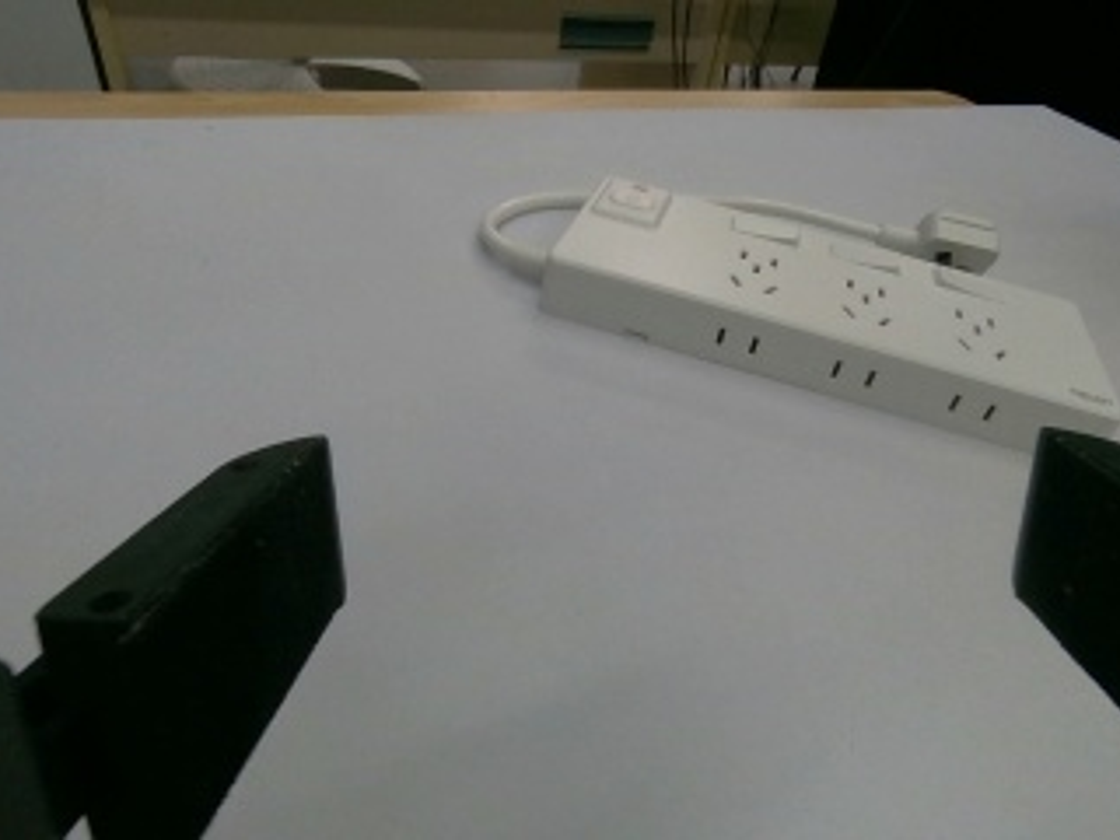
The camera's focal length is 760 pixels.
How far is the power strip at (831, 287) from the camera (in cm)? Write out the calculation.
Actual size ~ 20.9 cm
Edge pixels: (579, 215), (1101, 364)
Size in the image = sqrt((1101 - 579)**2 + (364 - 215)**2) = 543 px
Distance from the camera = focal length * actual size / size in the image = 760 * 20.9 / 543 = 29.3 cm
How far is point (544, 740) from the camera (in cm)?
16.9
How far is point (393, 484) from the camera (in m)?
0.219
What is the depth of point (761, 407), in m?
0.273
